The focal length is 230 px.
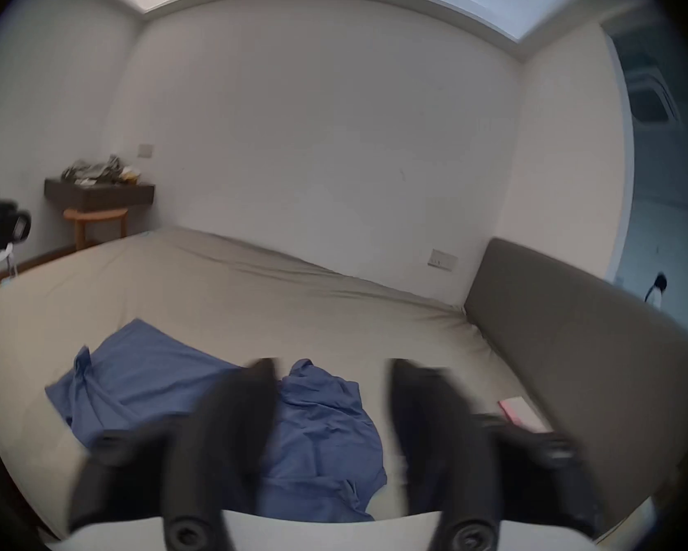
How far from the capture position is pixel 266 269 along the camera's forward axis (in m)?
1.089

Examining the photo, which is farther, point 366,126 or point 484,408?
point 366,126

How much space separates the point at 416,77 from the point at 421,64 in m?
0.106

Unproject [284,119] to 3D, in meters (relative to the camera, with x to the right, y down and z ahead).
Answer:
(-0.330, -0.884, 1.096)

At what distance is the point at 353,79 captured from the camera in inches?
39.72

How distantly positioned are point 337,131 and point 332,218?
495 mm

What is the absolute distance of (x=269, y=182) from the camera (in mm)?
1220

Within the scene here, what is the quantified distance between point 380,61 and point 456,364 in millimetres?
1597

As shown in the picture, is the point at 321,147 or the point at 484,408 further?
the point at 321,147

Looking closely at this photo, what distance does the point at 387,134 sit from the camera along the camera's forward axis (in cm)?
111.9

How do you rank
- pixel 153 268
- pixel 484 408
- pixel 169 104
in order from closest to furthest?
pixel 484 408
pixel 153 268
pixel 169 104

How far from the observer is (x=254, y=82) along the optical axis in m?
1.009

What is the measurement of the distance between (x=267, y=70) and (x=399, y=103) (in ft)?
2.677

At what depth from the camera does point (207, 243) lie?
1.170 m

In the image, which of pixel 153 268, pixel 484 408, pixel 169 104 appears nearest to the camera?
pixel 484 408

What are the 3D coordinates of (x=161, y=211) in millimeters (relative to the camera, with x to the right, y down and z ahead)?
(-1295, -443, 1277)

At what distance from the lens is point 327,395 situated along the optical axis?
0.494m

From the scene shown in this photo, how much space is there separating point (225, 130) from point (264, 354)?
4.309 feet

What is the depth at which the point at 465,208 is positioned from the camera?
4.045 ft

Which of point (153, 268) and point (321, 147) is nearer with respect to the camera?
point (153, 268)

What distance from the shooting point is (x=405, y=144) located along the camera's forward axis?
1133 mm

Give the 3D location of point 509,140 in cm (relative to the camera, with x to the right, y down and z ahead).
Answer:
(106.7, -83.8, 107.3)

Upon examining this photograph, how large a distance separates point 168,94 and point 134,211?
92.8 centimetres
